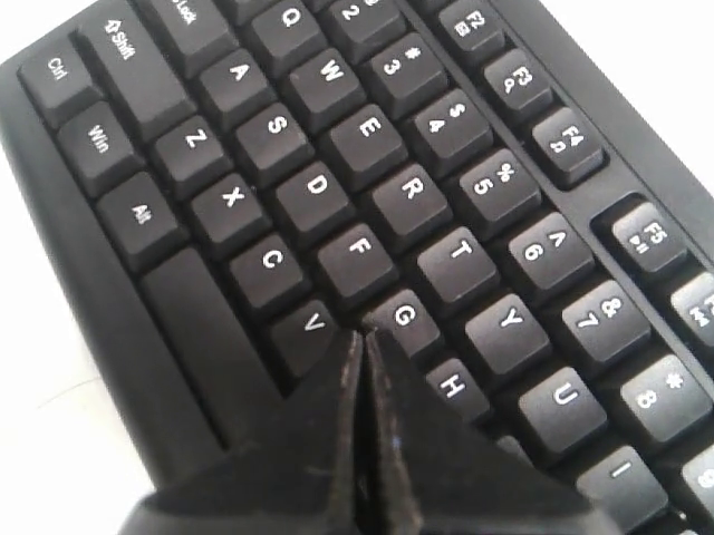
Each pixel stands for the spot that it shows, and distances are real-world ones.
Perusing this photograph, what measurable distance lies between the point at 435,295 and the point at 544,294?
25 millimetres

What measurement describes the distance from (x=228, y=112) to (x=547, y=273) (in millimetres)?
88

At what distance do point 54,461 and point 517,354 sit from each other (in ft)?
0.400

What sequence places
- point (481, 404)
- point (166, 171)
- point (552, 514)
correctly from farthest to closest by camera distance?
point (166, 171)
point (481, 404)
point (552, 514)

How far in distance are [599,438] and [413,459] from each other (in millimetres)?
70

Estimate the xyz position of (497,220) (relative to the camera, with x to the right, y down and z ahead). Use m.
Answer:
(0.033, -0.006, 0.129)

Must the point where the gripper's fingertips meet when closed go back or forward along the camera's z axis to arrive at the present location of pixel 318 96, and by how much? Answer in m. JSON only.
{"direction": "forward", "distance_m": 0.021}

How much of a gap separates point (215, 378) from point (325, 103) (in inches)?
2.87

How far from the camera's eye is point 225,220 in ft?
0.448

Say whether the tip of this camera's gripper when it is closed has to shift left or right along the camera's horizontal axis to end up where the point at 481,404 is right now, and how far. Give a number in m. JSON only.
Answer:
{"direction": "right", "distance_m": 0.026}

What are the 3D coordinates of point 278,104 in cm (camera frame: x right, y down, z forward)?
(-2.0, -3.6, 14.1)

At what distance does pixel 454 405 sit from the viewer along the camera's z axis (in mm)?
122

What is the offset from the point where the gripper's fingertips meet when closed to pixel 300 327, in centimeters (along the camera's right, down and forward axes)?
(-1.5, -1.4, 1.0)

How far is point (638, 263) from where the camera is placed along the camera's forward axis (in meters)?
0.123

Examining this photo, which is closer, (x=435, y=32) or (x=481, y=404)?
(x=481, y=404)

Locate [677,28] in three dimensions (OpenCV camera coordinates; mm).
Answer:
(90, -61, 155)

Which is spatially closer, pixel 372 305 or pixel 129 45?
pixel 372 305

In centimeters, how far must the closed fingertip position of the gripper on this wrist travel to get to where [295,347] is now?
2.1

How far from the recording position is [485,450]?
70mm

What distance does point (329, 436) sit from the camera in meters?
0.073

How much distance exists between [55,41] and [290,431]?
0.136 meters

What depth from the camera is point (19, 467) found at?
0.480 ft

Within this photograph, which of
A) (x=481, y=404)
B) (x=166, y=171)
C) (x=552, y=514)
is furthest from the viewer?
(x=166, y=171)

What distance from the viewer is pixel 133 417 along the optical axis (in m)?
0.136

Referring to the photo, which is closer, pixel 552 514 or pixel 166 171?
pixel 552 514

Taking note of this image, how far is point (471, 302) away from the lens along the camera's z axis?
128mm

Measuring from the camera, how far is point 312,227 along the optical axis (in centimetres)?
13.3
